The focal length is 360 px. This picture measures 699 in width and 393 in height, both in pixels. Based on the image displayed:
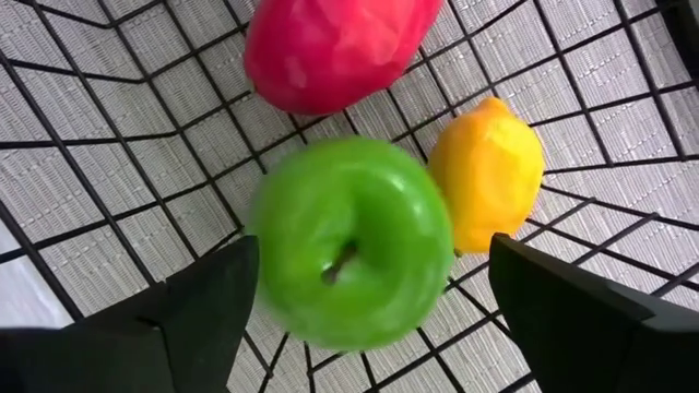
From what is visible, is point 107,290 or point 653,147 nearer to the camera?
point 107,290

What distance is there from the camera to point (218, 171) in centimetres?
18.0

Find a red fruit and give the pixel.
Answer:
[332,49]

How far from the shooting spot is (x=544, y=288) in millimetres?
80

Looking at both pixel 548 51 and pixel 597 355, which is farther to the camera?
pixel 548 51

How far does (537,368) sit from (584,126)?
18.1 centimetres

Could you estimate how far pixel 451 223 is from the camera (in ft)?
0.529

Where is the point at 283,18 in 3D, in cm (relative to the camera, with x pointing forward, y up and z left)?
(13.0, 6.6, 2.4)

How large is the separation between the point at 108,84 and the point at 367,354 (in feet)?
0.635

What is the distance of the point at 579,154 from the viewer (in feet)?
0.694

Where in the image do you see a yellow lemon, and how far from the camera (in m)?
(488, 187), 0.155 m

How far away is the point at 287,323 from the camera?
12.4 centimetres

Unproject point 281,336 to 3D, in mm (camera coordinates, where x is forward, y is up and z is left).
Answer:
(191, -76, 36)

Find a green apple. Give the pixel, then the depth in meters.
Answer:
(350, 242), 0.122 meters

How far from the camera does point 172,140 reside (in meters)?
0.176

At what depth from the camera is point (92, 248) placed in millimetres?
173

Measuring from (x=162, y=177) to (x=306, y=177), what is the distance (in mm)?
97

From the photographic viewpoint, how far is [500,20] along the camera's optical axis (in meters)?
0.199

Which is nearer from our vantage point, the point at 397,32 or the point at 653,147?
the point at 397,32

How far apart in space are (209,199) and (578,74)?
22.2 centimetres
